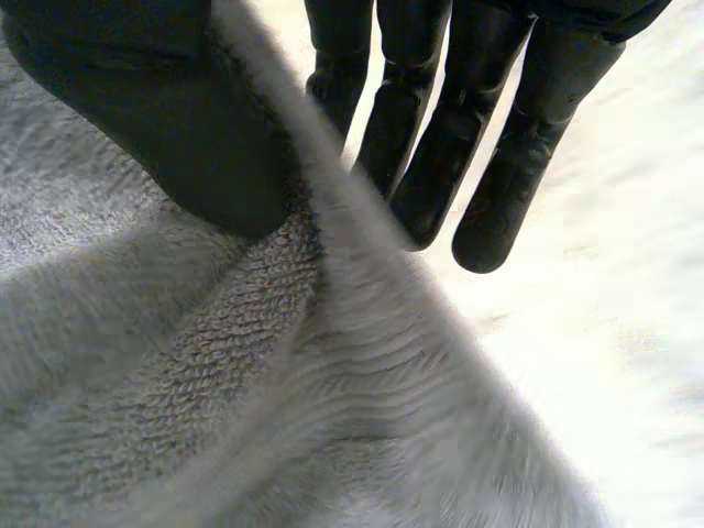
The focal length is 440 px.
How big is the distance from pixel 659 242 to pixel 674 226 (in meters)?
0.020

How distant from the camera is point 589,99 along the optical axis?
0.453 meters

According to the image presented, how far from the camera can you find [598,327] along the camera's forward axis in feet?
1.478

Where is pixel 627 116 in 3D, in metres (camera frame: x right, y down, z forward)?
(0.284, -0.147, 0.437)

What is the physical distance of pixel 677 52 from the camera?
0.418 metres

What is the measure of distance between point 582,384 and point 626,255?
0.468 ft

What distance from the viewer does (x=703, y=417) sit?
412 millimetres

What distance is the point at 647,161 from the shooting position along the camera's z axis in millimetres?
430

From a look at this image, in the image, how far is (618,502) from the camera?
0.443 m

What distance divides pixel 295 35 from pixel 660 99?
1.522 feet

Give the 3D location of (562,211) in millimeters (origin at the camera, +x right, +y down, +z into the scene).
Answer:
(231, -53, 465)

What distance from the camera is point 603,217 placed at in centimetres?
44.8

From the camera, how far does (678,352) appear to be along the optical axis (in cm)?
42.0

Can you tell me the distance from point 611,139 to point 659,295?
0.543 feet

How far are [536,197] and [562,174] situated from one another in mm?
35

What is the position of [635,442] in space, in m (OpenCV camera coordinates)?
(0.292, 0.186, 0.437)

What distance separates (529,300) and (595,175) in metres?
0.149

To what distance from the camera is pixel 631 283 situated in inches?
17.20
